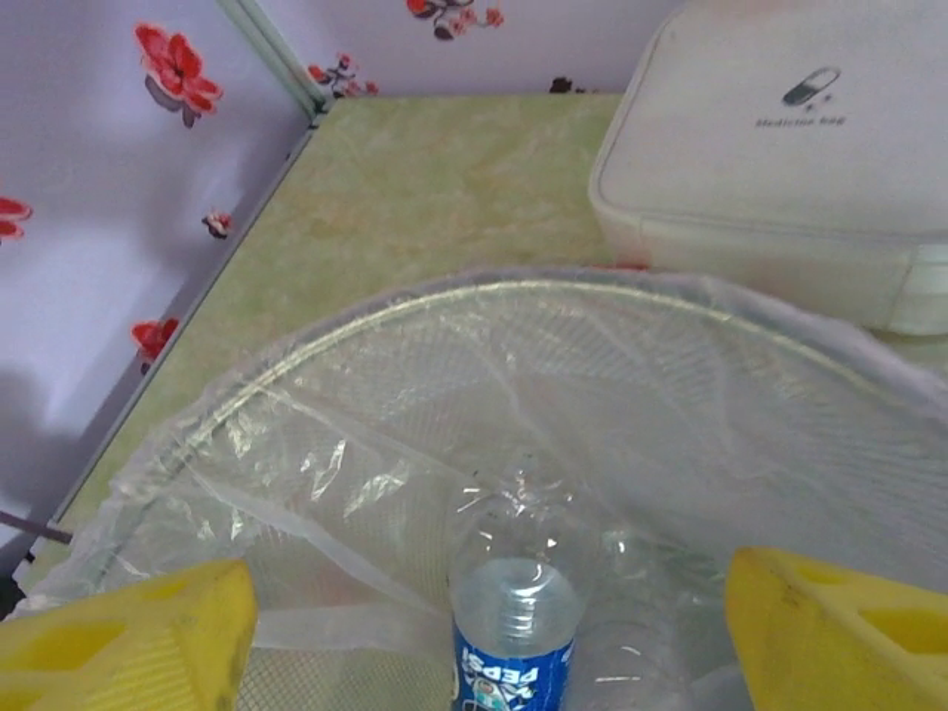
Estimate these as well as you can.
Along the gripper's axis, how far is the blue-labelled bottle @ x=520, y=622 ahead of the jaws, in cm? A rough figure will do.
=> 10cm.
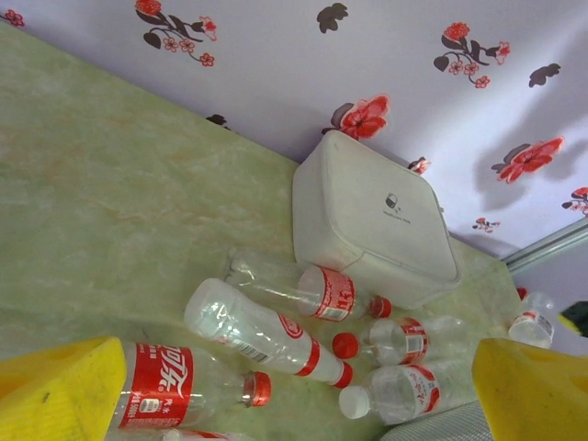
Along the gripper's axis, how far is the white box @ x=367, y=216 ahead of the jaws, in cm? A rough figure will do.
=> 37cm.
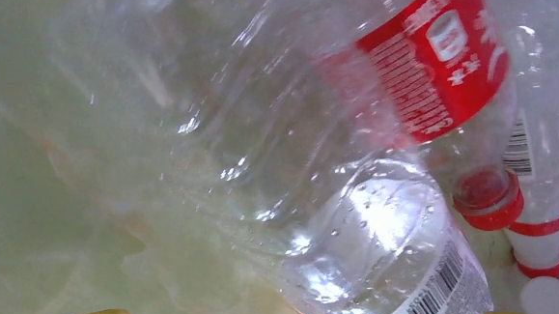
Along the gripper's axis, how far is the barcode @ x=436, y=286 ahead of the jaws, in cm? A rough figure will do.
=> 2cm.
